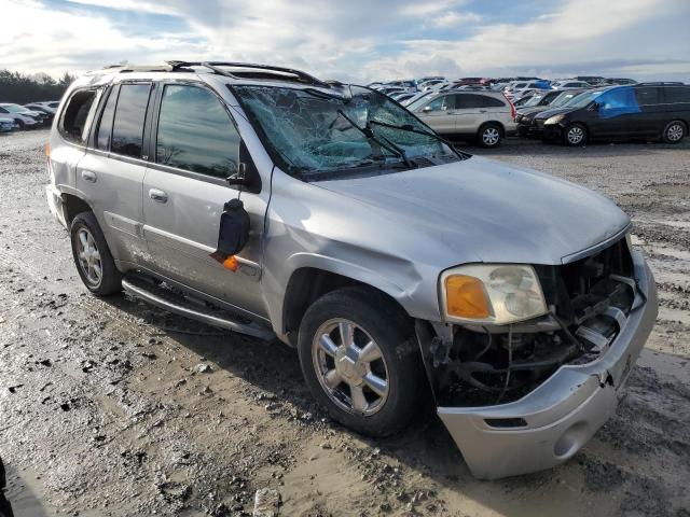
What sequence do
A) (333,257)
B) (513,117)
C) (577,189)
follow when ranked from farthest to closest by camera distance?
1. (513,117)
2. (577,189)
3. (333,257)

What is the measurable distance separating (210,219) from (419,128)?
1782 mm

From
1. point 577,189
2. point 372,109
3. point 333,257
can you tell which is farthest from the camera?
point 372,109

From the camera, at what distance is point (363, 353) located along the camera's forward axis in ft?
9.19

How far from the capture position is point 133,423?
127 inches

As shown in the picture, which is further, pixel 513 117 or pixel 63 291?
pixel 513 117

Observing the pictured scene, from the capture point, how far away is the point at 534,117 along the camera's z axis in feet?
56.1

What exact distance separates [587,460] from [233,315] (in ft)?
7.23

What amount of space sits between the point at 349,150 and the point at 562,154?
12.5 metres

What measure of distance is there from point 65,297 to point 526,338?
4195 mm

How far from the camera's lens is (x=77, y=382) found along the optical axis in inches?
145

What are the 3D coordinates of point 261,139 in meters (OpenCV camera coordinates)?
(-0.48, -0.68, 3.29)

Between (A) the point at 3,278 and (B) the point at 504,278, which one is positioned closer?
(B) the point at 504,278

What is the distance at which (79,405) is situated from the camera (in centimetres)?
342

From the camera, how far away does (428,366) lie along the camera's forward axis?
2561mm

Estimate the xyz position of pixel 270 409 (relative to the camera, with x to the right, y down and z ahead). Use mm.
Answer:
(-432, 874, 3320)

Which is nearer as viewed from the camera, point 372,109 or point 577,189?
point 577,189

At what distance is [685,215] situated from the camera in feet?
24.5

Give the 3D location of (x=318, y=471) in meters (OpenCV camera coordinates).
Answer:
(-0.13, 1.03, 2.78)

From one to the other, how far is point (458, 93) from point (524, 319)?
14709mm

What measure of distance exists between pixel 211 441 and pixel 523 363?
5.42 ft

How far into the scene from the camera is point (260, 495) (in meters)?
2.63

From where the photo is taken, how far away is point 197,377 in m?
3.71
